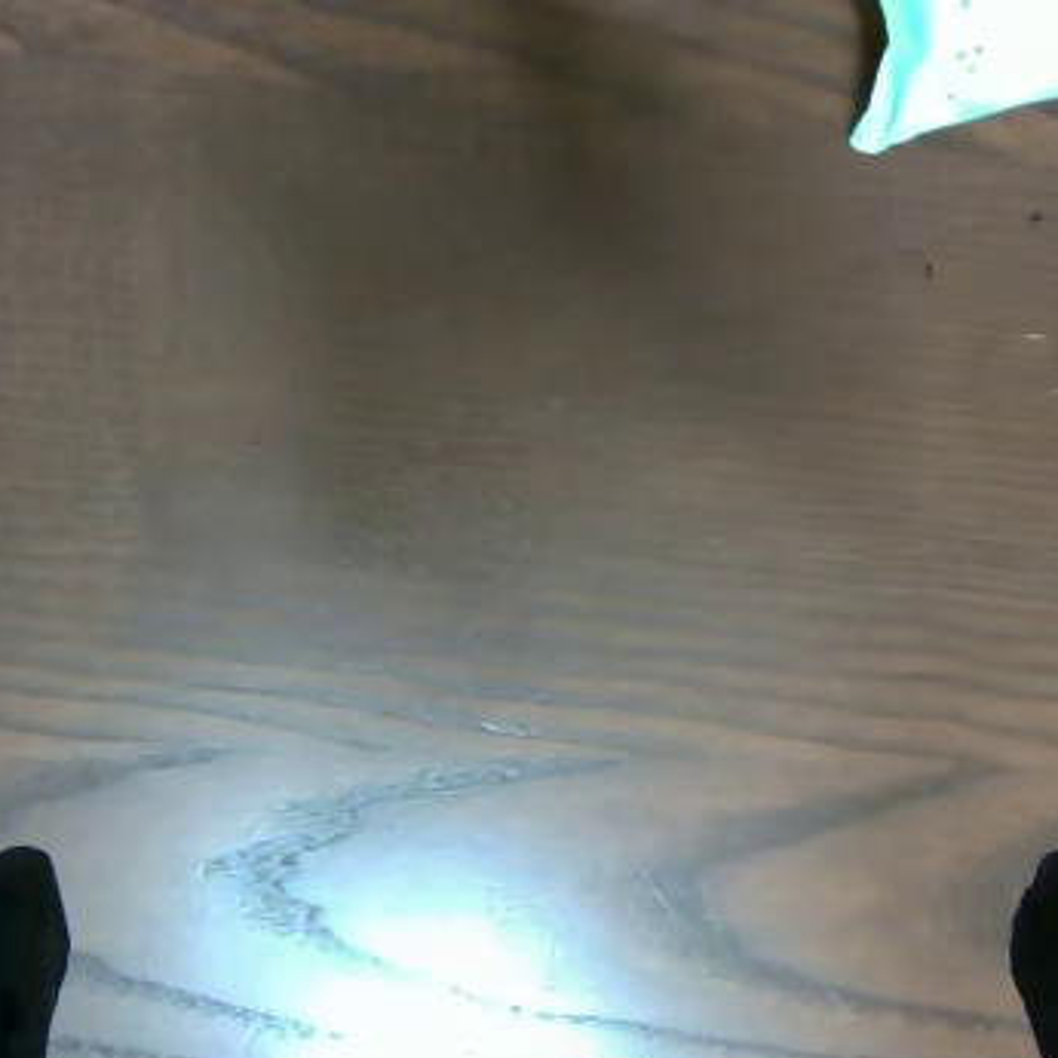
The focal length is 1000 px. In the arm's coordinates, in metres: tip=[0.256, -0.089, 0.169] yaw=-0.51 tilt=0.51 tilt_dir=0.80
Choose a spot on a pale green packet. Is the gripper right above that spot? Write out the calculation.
Pale green packet: at (982, 56)
Where the gripper would land: (439, 699)
Gap right in the picture ≈ 0.156 m
Gap up in the picture ≈ 0.188 m
Picture right, in the arm's axes = (cos(yaw), sin(yaw)) = (cos(-0.51), sin(-0.51)) = (0.873, -0.488)
Picture up, in the arm's axes = (-sin(yaw), cos(yaw)) = (0.488, 0.873)
Move = gap right × picture right + gap up × picture up = 0.156 × (0.873, -0.488) + 0.188 × (0.488, 0.873) = (0.228, 0.088) m
Target = tip + move = (0.256, -0.089) + (0.228, 0.088) = (0.484, -0.001) m
Length of the move = √(0.228² + 0.088²) = 0.244 m
Lined up (within 0.02 m)? 0.244 ≥ 0.02, so no
